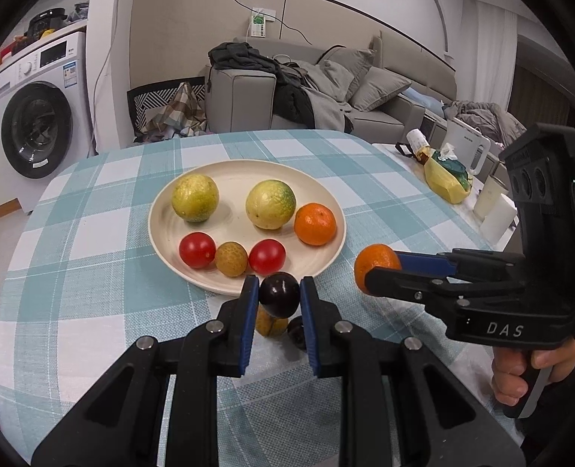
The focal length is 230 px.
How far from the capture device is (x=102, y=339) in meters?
0.124

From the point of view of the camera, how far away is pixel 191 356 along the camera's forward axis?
0.063 m

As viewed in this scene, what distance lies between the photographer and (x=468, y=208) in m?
0.553

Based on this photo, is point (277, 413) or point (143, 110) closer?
point (277, 413)

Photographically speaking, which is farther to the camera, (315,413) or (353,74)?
(353,74)

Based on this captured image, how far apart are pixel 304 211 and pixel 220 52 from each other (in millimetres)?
982

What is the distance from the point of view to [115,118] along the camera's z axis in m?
0.744

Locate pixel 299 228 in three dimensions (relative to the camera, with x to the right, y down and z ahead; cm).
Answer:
(1.1, -0.4, 21.5)

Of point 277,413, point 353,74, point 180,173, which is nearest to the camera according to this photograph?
point 277,413

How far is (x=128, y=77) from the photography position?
89.8 centimetres

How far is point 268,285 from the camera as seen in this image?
121 millimetres

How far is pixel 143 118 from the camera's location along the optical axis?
1149mm

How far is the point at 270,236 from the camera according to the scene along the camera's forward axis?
23.2 cm

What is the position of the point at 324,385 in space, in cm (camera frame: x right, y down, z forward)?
(2.8, 10.9, 13.7)

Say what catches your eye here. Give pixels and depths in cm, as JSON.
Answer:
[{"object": "dark plum", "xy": [279, 294], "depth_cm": 11.9}, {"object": "cream plate", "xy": [244, 173], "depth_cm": 29.1}]

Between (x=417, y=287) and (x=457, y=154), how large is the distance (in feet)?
2.583

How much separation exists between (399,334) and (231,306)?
154 mm

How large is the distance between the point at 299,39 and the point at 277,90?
2.910 feet
